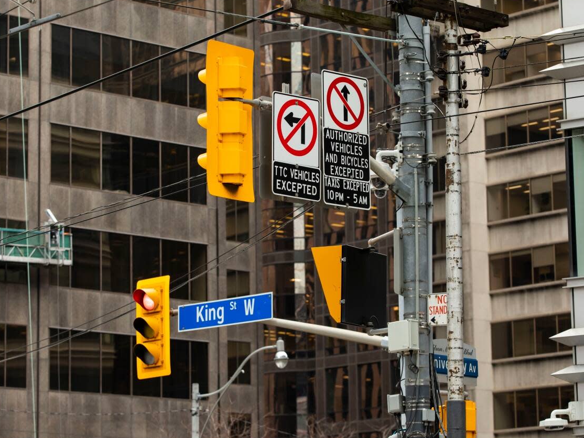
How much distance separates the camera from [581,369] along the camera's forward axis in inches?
809

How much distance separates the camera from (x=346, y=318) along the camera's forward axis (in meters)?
17.1

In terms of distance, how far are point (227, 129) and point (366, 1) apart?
2196 inches

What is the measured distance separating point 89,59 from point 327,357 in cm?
2155

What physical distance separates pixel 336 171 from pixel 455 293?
227 cm

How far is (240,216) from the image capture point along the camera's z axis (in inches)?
2480

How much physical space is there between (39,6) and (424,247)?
42.1m

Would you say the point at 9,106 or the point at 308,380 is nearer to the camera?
the point at 9,106

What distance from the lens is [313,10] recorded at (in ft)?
55.6

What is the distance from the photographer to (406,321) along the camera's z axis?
1634 cm

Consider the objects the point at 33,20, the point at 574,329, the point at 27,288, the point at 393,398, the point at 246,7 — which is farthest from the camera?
the point at 246,7

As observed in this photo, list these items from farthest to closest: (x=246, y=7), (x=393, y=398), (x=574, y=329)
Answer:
(x=246, y=7), (x=574, y=329), (x=393, y=398)

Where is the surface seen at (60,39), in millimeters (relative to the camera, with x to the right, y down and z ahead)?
(-10176, -7895, 56899)

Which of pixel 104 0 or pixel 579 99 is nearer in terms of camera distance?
pixel 579 99

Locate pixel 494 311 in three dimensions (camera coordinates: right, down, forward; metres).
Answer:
(10.06, 4.62, 64.38)

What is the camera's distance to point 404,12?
17.1 metres

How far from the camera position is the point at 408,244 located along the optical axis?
56.0 ft

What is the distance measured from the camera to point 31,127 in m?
55.7

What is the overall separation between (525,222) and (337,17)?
48.1 m

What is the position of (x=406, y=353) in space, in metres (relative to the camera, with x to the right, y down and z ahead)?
(1.47, 1.72, 16.59)

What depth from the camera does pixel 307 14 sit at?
55.7 ft

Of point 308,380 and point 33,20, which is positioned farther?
point 308,380

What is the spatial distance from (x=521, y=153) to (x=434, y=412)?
49.2 metres
